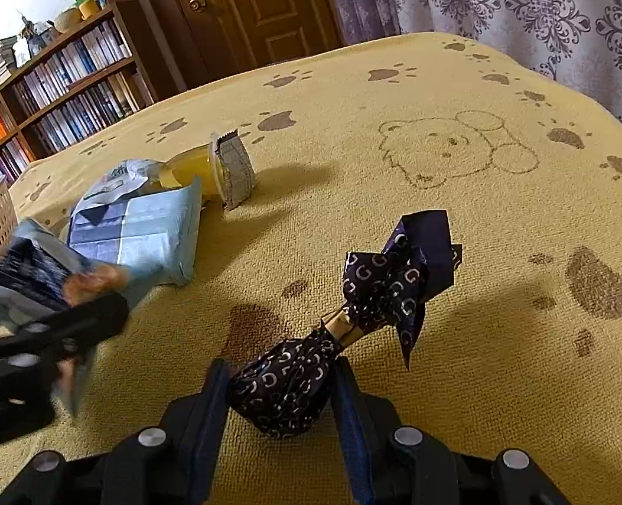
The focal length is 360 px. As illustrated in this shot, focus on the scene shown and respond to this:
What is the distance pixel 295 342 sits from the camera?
0.117 m

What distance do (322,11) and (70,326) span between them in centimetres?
169.3

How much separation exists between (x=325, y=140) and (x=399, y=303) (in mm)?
199

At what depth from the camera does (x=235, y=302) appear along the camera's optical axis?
0.175m

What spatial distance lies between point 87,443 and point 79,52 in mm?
1780

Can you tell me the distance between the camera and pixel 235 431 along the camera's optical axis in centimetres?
12.6

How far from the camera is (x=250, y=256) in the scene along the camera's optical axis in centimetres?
19.8

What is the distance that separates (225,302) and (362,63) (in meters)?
0.378

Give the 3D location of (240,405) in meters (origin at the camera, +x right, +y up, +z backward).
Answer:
(-0.022, -0.048, -0.106)

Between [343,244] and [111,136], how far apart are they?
479 mm

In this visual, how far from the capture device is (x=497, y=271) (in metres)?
0.150

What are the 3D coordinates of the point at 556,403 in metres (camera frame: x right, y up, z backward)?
(0.090, -0.052, -0.100)

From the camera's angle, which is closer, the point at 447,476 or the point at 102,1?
the point at 447,476

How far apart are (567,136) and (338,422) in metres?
0.257

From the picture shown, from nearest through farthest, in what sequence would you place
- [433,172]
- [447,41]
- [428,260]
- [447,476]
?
1. [447,476]
2. [428,260]
3. [433,172]
4. [447,41]

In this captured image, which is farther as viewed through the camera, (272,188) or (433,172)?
(272,188)

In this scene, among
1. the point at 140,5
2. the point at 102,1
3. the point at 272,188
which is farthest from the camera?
the point at 140,5

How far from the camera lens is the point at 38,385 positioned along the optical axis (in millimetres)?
73

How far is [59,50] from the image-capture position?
1210 millimetres

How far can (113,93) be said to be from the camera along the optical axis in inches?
54.91

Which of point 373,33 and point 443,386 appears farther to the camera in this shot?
point 373,33

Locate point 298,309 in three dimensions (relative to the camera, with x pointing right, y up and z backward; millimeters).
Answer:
(-6, -26, -163)

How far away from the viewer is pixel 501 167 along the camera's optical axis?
20.3 cm
